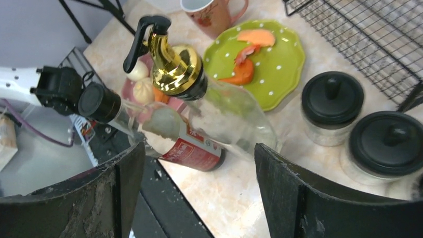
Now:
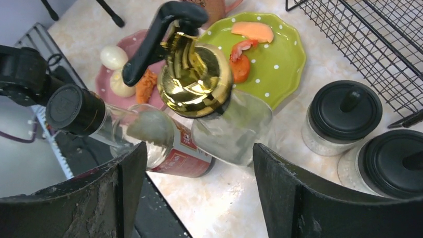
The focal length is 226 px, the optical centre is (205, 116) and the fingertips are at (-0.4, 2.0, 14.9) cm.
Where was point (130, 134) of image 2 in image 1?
[144, 128]
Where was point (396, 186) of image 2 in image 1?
[382, 163]
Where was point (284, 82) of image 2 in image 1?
[286, 80]
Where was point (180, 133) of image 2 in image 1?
[186, 125]
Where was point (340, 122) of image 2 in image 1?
[327, 108]
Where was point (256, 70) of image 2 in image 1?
[261, 72]
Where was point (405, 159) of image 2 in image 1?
[385, 137]
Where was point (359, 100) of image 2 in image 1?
[338, 85]
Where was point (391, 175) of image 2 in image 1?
[375, 154]
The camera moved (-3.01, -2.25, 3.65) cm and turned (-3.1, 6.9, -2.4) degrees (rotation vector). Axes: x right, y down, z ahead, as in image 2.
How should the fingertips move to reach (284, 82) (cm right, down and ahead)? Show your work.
Match in image 1: (286, 80)
Lens distortion: small
Without the rotation = (286, 80) rotated by (3.1, -6.9, 2.4) degrees = (259, 72)
Disparity in x = 259 - 284 = -25 px
Pixels from centre = 259 - 205 = 54 px
Depth = (focal length * move right - pixels from centre * move ahead) / disparity = (226 * (-3.01) - 54 * 3.65) / (-25) = (-680.26 - 197.1) / (-25) = -877.36 / (-25) = 35.1 cm
Right of the camera ≈ 12.4 cm
Down from the camera ≈ -5.4 cm
Offset = (right, down, depth) - fingertips = (12.4, -5.4, 35.1) - (-0.4, 2.0, 14.9) = (12.8, -7.4, 20.2) cm
Would closing now pinch that exact spot? no
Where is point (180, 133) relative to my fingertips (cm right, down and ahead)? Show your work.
Match in image 1: (186, 125)
Lens distortion: small
Without the rotation = (186, 125) rotated by (3.1, -6.9, 2.4) degrees = (158, 111)
Disparity in x = 158 - 180 = -22 px
Pixels from centre = 158 - 205 = -47 px
Depth = (focal length * move right - pixels from centre * move ahead) / disparity = (226 * (-3.01) - (-47) * 3.65) / (-22) = (-680.26 - (-171.55)) / (-22) = -508.71 / (-22) = 23.1 cm
Right of the camera = (x - centre x) * depth / focal length = (180 - 205) * 23.1 / 226 = -2.6 cm
Down from the camera = (y - centre y) * depth / focal length = (133 - 116) * 23.1 / 226 = 1.7 cm
Offset = (right, down, depth) - fingertips = (-2.6, 1.7, 23.1) - (-0.4, 2.0, 14.9) = (-2.2, -0.3, 8.2) cm
Would closing now pinch that exact spot? no
